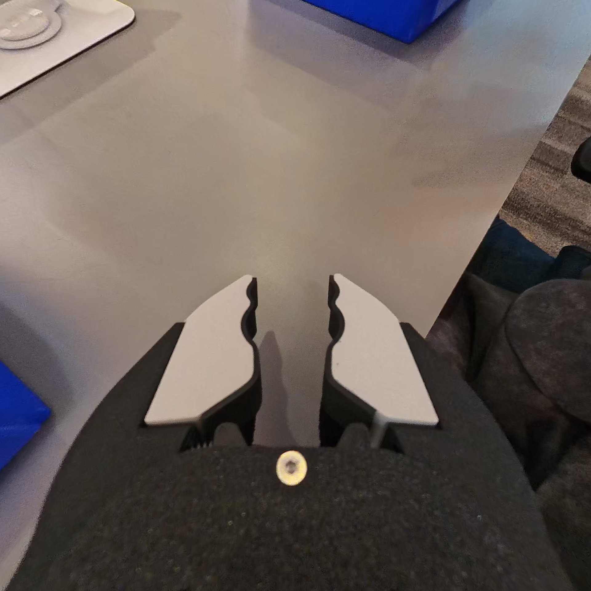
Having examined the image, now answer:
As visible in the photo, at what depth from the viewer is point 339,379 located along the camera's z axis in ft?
0.233

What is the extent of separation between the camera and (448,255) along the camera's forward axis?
199 millimetres

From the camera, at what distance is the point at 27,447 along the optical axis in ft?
0.506

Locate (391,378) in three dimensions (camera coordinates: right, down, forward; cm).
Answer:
(2.8, 2.4, 7.1)

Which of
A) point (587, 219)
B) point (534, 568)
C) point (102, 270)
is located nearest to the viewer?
point (534, 568)

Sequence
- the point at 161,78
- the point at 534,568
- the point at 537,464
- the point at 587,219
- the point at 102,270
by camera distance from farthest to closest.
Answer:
the point at 587,219, the point at 161,78, the point at 102,270, the point at 537,464, the point at 534,568

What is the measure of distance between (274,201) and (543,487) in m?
0.262

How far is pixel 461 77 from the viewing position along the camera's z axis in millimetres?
276

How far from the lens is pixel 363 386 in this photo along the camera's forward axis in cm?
6.9

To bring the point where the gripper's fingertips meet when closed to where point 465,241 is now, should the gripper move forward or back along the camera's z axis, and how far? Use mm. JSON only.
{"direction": "forward", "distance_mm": 60}

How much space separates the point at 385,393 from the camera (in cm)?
6.7

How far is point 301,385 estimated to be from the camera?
16.6 centimetres

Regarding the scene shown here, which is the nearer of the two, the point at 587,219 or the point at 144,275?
the point at 144,275

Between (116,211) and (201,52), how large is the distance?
0.776 feet

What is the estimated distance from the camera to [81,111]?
0.860ft

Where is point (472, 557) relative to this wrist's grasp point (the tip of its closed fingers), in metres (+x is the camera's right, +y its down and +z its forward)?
(0.029, 0.051, -0.104)

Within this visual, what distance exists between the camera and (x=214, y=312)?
97 mm

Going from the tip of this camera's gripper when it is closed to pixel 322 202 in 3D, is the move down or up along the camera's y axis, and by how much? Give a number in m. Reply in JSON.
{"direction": "up", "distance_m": 0.072}

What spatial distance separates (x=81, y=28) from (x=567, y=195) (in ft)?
5.471

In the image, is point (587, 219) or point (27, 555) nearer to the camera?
point (27, 555)

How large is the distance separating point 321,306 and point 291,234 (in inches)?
2.64

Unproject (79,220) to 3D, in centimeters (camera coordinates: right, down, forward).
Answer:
(-18.6, -6.5, 21.4)

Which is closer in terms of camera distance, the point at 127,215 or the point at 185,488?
the point at 185,488

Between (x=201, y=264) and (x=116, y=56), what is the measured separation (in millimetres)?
310

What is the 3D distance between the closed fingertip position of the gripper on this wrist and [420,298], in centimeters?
10.5

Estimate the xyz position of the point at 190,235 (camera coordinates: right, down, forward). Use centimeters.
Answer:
(-8.9, -5.1, 20.8)

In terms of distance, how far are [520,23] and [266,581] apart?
553 millimetres
